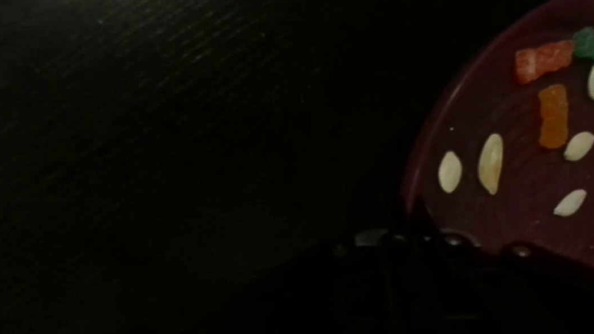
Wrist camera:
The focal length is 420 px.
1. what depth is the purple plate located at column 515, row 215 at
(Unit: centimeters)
Roughly 19.5 cm
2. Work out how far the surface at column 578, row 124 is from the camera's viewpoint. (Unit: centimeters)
Roughly 19.5 cm
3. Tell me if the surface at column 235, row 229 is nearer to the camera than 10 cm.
No
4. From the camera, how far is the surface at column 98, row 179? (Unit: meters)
Roughly 0.207 m
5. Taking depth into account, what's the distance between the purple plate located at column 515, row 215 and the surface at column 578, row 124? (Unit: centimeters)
Roughly 5.4 cm
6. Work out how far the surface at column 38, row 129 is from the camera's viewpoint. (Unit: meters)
Roughly 0.195 m
